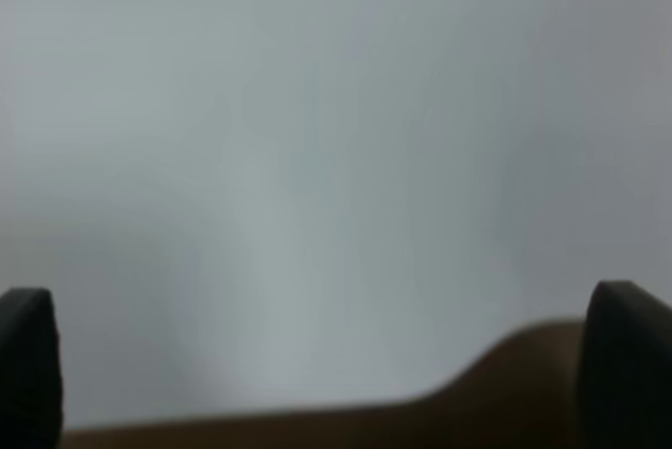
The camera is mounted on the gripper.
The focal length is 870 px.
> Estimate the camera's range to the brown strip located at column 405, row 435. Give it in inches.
12.9
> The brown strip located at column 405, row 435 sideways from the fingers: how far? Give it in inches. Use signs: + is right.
+1.5
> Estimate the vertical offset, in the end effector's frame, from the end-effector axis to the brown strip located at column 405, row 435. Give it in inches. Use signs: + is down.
+6.1
